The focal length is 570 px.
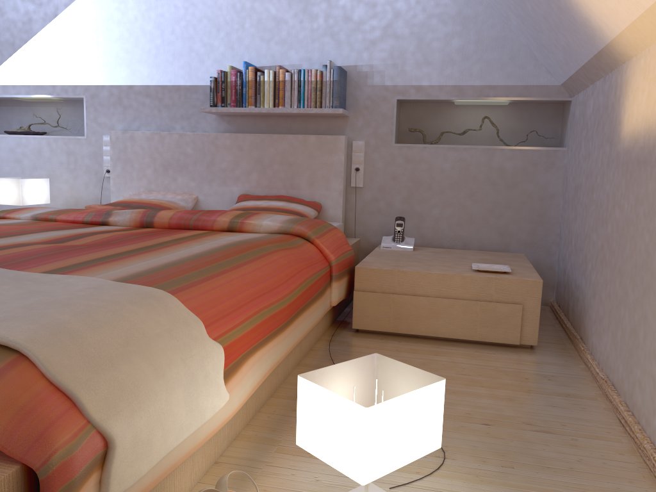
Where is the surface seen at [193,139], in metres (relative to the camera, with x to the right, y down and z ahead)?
(-0.89, -0.70, 3.75)

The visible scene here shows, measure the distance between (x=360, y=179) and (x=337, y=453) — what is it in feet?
8.39

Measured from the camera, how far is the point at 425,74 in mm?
3452

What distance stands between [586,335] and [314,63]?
225 cm

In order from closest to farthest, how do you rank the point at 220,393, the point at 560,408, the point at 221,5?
the point at 220,393 < the point at 560,408 < the point at 221,5

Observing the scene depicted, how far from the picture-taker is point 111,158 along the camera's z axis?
12.8ft

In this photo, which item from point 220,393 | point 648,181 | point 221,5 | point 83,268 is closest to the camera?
point 220,393

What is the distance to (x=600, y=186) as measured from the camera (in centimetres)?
246

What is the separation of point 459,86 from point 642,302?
1.99 metres

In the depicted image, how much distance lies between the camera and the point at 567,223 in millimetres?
3156

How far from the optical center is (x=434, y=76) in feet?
11.3

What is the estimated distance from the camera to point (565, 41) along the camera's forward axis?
2620 mm

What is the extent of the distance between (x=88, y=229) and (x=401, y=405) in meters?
1.89

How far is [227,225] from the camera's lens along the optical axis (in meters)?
2.68

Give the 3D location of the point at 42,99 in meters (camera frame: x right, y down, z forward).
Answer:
(-2.11, -1.08, 4.20)

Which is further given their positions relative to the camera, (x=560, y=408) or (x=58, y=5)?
(x=58, y=5)

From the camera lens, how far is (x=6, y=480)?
0.81 m

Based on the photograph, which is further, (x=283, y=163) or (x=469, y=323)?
(x=283, y=163)

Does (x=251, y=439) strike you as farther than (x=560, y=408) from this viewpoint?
No

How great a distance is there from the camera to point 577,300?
277 cm

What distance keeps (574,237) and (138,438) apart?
8.38 ft

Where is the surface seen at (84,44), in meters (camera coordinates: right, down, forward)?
(-1.70, -1.40, 3.96)

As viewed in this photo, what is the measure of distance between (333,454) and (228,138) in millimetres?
2800
